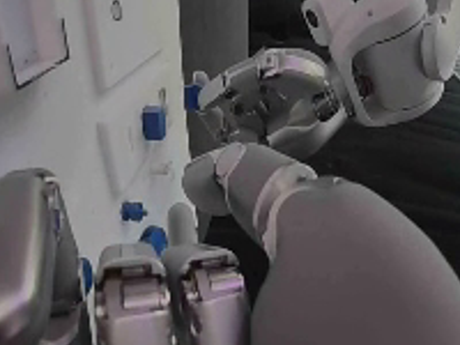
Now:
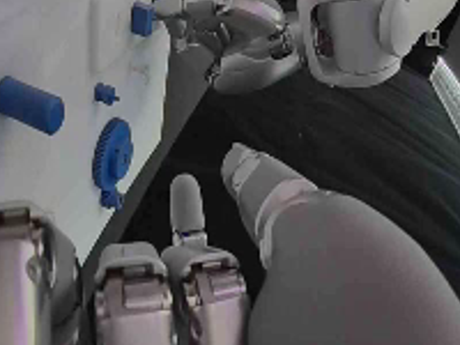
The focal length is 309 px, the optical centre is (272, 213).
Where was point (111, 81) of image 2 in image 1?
[136, 196]
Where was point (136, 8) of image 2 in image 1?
[146, 113]
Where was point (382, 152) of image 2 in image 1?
[416, 155]
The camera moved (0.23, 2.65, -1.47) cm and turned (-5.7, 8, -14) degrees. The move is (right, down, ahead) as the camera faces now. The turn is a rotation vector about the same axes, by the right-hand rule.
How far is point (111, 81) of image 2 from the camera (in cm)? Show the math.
Same point in image 1: (136, 196)
Lens distortion: too large to triangulate
Estimated depth ≈ 25.1 cm
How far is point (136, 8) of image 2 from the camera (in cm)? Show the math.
Same point in image 1: (146, 113)
Lens distortion: too large to triangulate
Estimated depth ≈ 23.5 cm
